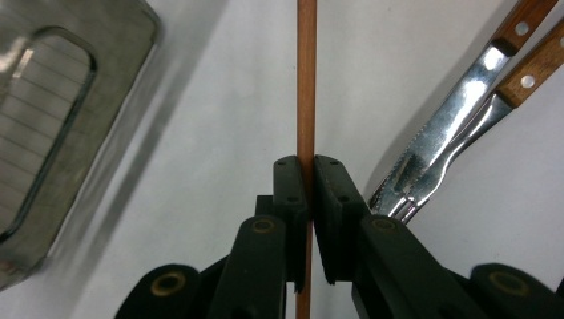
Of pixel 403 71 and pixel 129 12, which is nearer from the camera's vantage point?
pixel 129 12

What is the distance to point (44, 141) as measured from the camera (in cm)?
10.8

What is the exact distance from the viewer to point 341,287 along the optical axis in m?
0.147

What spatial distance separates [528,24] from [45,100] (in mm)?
207

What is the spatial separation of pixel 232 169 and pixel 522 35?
15.4 centimetres

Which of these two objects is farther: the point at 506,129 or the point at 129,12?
the point at 506,129

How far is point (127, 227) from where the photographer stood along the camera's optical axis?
0.484 ft

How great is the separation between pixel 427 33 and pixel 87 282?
0.713ft

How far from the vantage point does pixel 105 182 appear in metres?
0.147

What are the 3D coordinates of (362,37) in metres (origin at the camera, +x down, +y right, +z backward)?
(-0.063, 0.041, -0.148)

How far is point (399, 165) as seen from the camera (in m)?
0.139

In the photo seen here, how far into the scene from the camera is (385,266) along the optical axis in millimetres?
55

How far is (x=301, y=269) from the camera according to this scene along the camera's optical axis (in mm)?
75

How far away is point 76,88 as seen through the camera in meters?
0.110

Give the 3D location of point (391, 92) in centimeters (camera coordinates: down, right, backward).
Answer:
(-3.5, 5.6, -14.8)

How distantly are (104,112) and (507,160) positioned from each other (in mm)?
200

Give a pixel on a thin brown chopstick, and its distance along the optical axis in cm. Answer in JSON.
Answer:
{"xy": [306, 80], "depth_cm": 8.5}

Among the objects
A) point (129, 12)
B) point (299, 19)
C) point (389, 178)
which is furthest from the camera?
point (389, 178)
